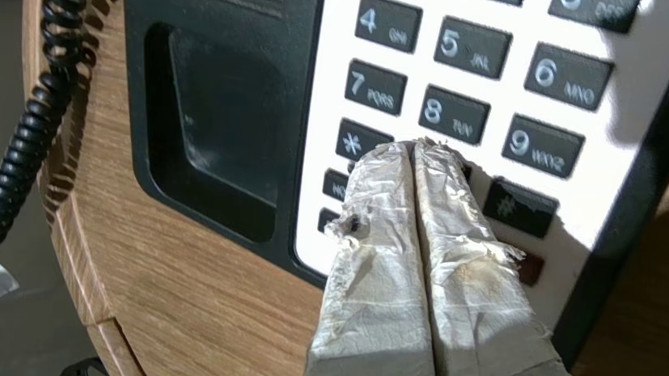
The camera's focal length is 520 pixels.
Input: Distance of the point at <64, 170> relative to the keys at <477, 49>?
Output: 21.8 cm.
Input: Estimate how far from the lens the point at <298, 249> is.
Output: 15.1 cm.
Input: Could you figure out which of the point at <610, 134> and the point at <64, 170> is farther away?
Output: The point at <64, 170>.
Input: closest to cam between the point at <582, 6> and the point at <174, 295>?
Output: The point at <582, 6>.
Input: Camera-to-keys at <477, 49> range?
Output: 10.2 cm.
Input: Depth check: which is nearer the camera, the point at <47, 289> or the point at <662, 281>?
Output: The point at <662, 281>.
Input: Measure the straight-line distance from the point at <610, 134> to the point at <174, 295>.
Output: 19.6 cm.
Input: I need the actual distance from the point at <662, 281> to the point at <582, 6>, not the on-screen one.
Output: 8.3 cm.
